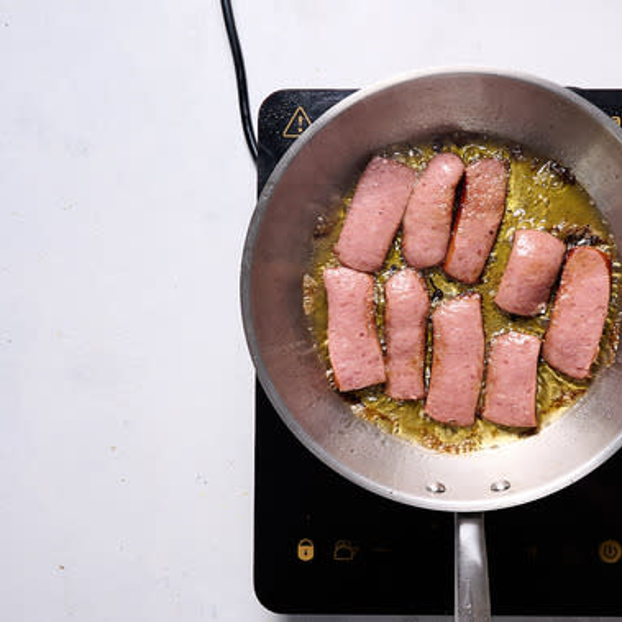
Side to side, the width of the sliced meat @ (x=406, y=333) is about 1 inch.
End to end, the sliced meat @ (x=406, y=333) spans about 3 inches.
Looking through the camera, the pan interior is about 26 inches away.
